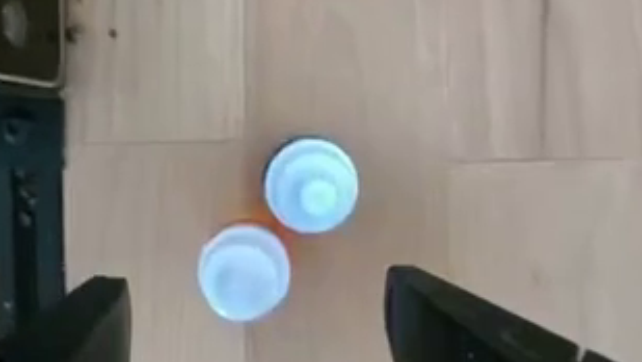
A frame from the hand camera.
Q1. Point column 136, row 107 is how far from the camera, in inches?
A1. Depth: 6.2 in.

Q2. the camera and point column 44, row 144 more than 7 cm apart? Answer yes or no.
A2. yes

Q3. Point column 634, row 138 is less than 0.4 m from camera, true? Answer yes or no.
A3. yes

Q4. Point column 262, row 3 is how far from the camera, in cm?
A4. 15.7 cm.

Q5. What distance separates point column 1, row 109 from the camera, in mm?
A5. The camera is 154 mm from point column 1, row 109.

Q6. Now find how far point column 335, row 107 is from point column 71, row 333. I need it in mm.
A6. I get 97 mm.

